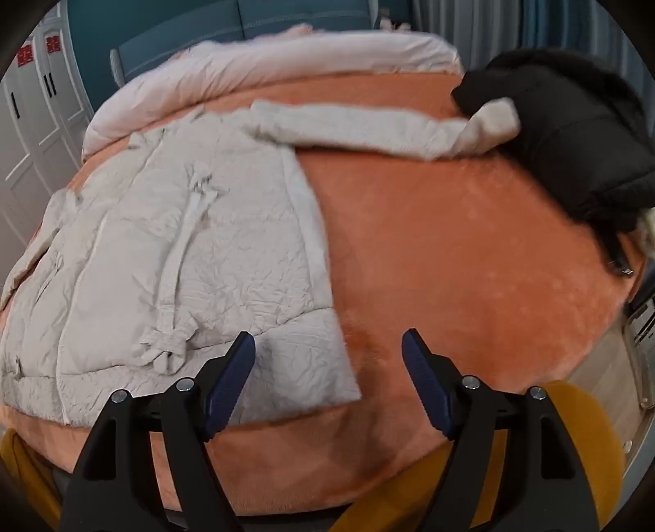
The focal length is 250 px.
Q1. How far away does the surface at (344, 89) sit from the point where this was shot? Tell me briefly.
A1. Roughly 23.2 inches.

Q2. How far away does the surface at (399, 86) sit from the point where this was shot? Tell me briefly.
A2. Roughly 23.9 inches.

Q3. How far away does the surface at (484, 203) sit from the point where this was shot? Tell me briefly.
A3. Roughly 12.0 inches.

Q4. How far away does the surface at (446, 115) sit from the point where this was shot? Tell me briefly.
A4. Roughly 19.0 inches.

Q5. How far away does the surface at (352, 346) sit from the point where this was shot? Tell me briefly.
A5. Roughly 8.3 inches.

Q6. How far away does the surface at (446, 209) sit from the point where this was shot? Tell me briefly.
A6. Roughly 11.9 inches.

Q7. Estimate depth: the surface at (519, 362). Tell me briefly.
A7. That's 7.3 inches.

